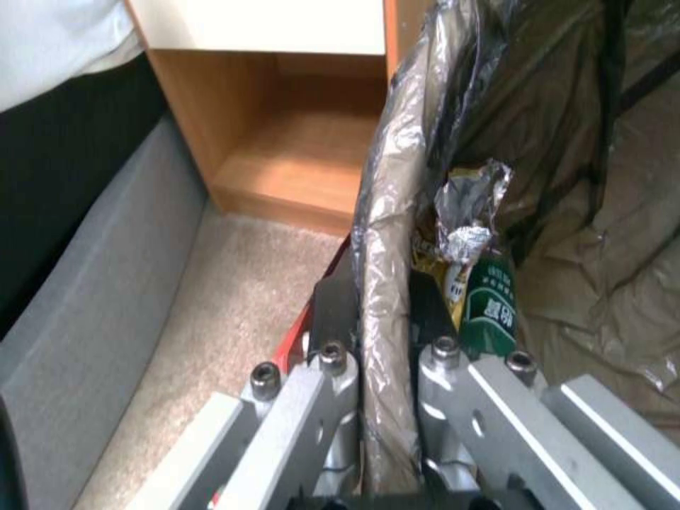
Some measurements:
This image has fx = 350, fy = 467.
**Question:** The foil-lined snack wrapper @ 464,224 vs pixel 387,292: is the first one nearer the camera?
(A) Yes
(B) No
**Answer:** B

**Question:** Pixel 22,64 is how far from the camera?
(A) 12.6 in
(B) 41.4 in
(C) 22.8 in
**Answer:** A

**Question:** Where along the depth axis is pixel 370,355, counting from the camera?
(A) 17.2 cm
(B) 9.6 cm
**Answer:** B

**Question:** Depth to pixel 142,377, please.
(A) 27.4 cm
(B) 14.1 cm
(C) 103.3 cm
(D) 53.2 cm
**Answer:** D

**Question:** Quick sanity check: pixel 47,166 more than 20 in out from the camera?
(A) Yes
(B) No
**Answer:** B

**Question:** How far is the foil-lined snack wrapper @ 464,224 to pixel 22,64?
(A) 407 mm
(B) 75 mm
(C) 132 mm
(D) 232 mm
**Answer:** A

